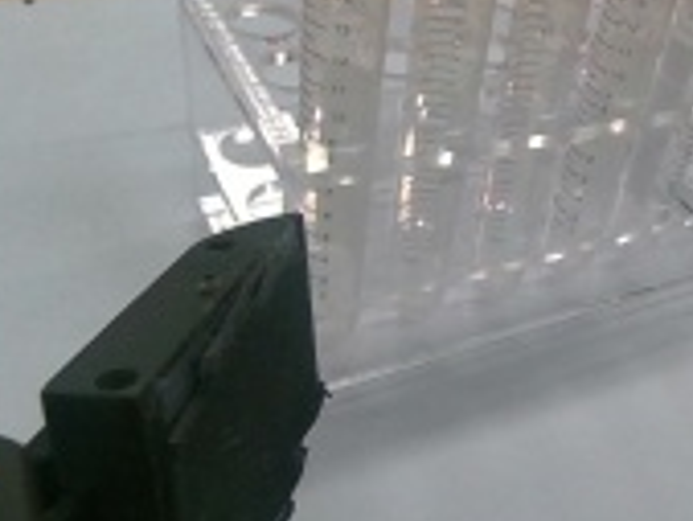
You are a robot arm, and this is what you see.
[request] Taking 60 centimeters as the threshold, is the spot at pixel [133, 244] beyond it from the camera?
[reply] nope
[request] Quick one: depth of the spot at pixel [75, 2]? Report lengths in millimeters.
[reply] 371 millimeters
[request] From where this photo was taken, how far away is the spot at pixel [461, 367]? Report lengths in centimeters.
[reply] 23.6 centimeters
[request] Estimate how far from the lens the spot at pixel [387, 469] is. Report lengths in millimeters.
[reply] 212 millimeters
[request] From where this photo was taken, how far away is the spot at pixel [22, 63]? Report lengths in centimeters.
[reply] 33.5 centimeters
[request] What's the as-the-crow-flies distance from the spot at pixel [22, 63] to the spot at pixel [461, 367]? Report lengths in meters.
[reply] 0.195 meters
